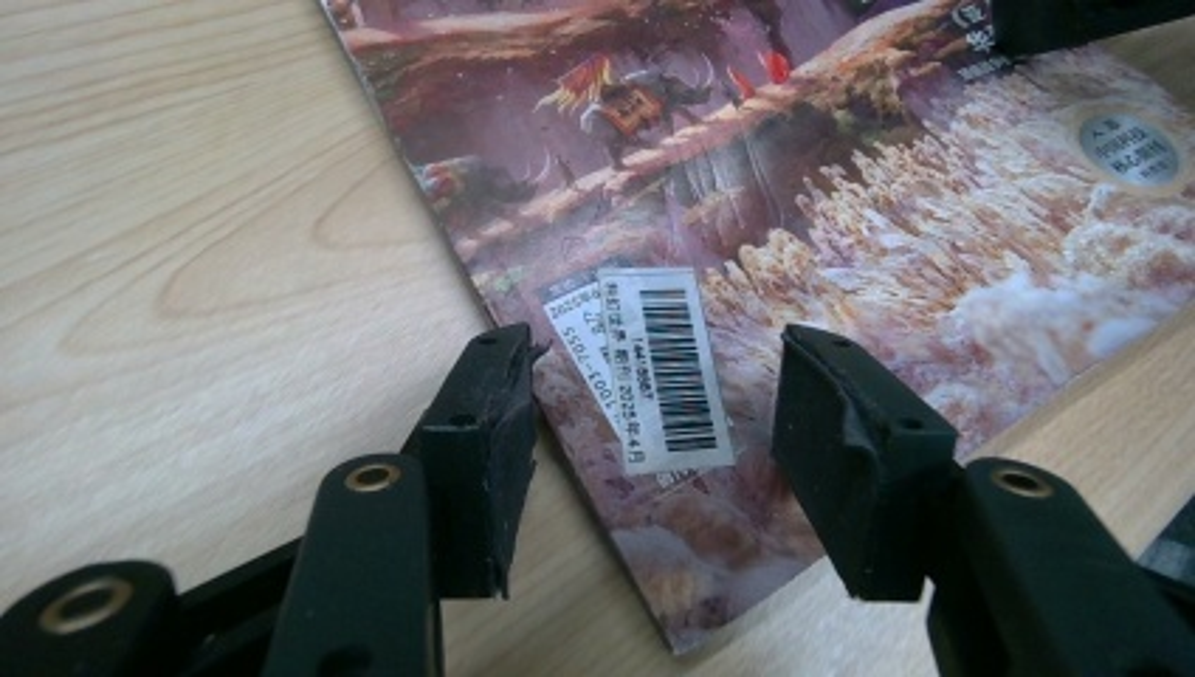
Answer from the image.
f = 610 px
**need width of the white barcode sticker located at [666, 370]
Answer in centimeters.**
1.6 centimeters

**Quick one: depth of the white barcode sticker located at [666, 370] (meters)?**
0.099 meters

